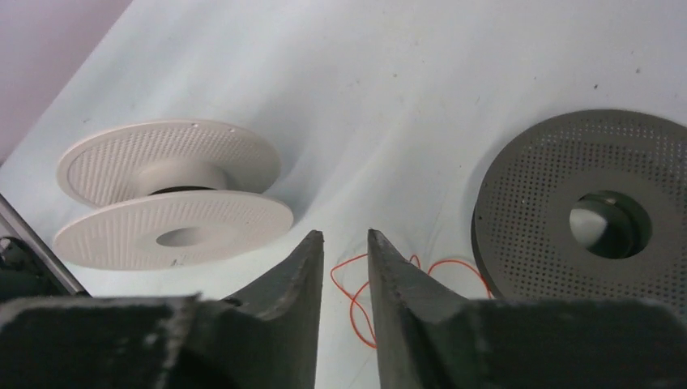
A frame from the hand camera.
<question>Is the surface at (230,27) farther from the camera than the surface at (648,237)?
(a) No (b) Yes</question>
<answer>(b)</answer>
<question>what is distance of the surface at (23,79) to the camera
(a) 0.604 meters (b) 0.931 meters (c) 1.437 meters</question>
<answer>(a)</answer>
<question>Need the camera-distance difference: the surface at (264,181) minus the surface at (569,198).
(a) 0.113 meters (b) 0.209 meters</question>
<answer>(a)</answer>
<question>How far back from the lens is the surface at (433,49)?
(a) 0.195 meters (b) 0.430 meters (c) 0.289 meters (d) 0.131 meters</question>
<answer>(b)</answer>
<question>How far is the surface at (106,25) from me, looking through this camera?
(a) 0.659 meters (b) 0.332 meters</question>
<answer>(a)</answer>
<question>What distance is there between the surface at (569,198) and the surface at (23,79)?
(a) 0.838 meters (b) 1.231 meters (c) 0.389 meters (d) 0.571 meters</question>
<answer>(a)</answer>
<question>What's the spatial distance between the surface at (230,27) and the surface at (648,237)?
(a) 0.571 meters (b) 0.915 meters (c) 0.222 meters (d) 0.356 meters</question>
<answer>(a)</answer>
